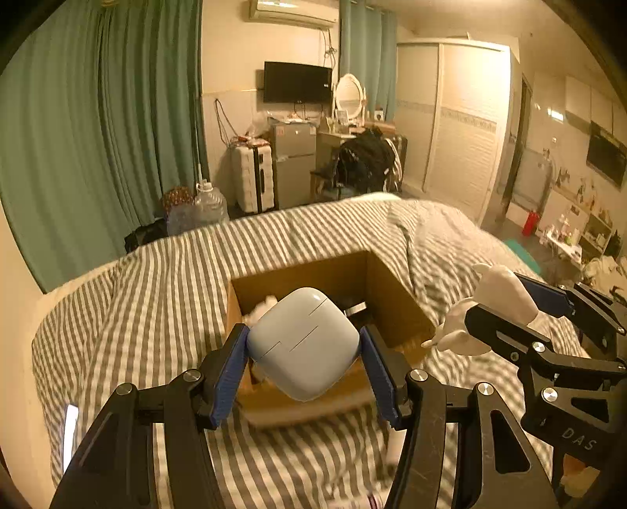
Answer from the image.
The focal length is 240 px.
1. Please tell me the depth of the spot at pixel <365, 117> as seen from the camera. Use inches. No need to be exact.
92in.
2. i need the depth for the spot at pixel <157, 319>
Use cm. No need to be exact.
I'd say 32cm.
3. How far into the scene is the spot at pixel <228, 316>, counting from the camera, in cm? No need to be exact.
Its depth is about 28cm.
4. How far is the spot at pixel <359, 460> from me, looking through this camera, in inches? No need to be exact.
I'd say 9in.
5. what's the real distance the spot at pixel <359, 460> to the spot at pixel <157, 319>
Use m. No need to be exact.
0.35m
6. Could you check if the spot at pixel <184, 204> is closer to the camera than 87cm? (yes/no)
No.
